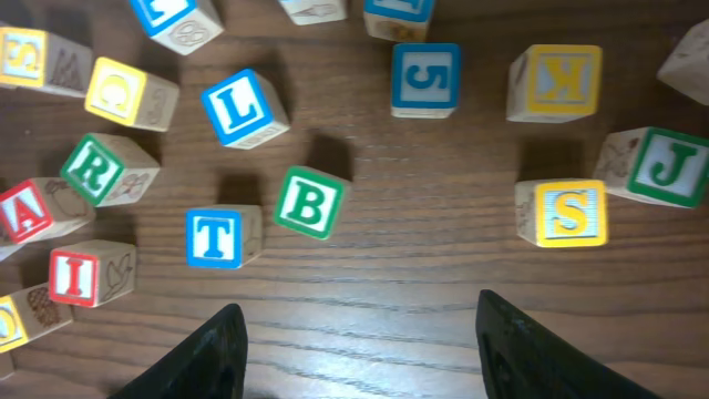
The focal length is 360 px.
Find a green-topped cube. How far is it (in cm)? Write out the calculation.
Location: (314, 192)
Opposite edges: (300, 233), (320, 172)
Size in the image = √((320 - 300)² + (233 - 172)²) = 64 px
Actual size ≈ 3.2 cm
Distance from the camera = focal length · actual size / size in the image = 360 · 3.2 / 64 = 18.0 cm
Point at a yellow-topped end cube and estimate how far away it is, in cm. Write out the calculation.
Location: (569, 201)
Opposite edges: (536, 215), (606, 212)
Size in the image = √((606 - 536)² + (215 - 212)²) = 70 px
Actual size ≈ 3.0 cm
Distance from the camera = focal length · actual size / size in the image = 360 · 3.0 / 70 = 15.4 cm
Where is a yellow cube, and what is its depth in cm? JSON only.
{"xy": [555, 72], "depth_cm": 15.9}
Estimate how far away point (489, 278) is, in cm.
19.8
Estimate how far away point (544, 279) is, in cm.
19.5
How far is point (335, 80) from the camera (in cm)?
20.2
